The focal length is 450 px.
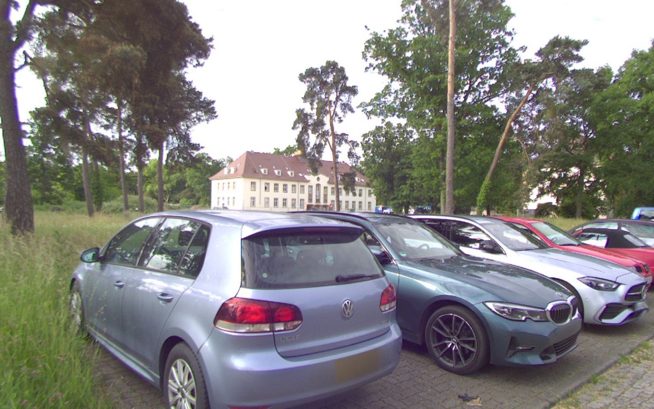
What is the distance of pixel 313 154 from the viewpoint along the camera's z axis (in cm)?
6178

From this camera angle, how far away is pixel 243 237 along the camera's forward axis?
9.50 ft

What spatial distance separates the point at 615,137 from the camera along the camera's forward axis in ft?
182

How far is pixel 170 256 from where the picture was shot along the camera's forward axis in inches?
131

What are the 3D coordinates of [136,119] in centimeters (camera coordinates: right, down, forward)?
(-333, -142, 767)

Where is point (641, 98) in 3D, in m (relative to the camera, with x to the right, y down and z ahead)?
(42.43, -13.73, 61.92)

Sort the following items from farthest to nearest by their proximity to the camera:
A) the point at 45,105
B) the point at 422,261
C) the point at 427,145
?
1. the point at 427,145
2. the point at 45,105
3. the point at 422,261

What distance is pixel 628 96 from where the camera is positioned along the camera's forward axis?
62.4 m

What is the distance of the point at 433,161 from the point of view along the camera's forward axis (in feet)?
171

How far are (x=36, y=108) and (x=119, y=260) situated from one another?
6.97 meters

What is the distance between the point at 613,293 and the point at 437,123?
160 ft

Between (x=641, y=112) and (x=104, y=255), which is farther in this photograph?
(x=641, y=112)

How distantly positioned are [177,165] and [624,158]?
6083 centimetres

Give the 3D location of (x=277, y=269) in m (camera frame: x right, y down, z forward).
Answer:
(-0.52, 0.64, 4.57)

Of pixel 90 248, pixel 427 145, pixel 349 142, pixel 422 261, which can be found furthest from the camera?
pixel 349 142

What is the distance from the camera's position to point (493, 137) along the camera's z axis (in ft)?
176

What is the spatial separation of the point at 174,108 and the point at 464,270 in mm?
5995

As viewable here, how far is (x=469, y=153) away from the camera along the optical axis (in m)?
53.5

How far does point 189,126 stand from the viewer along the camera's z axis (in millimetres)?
50632

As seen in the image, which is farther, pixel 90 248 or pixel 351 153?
pixel 351 153

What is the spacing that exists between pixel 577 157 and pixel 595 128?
6.17m

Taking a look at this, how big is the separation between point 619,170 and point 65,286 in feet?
209

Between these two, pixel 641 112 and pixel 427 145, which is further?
pixel 641 112
